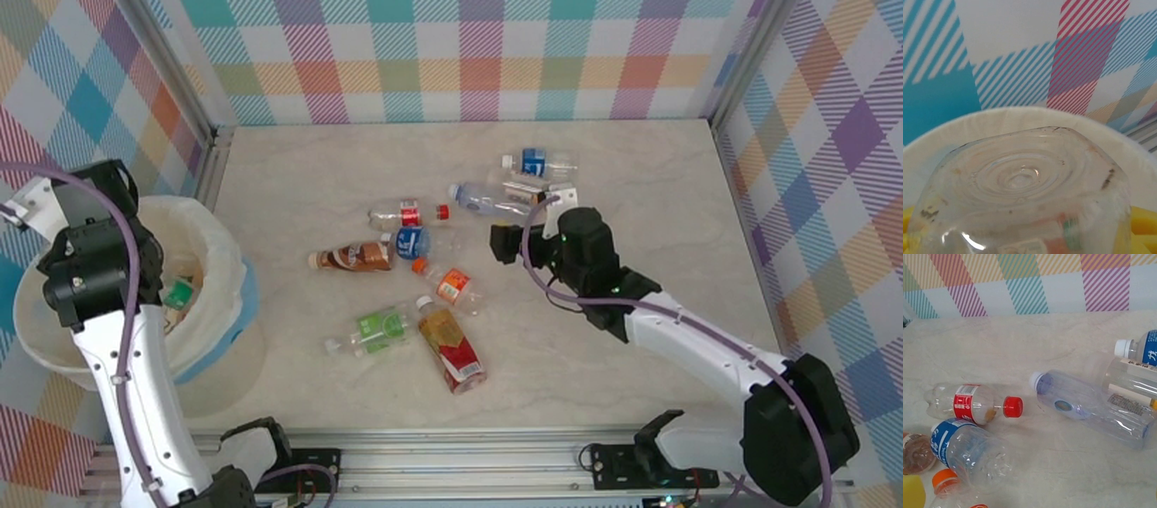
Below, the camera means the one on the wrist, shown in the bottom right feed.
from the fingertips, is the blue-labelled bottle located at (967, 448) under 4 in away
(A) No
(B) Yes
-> (A) No
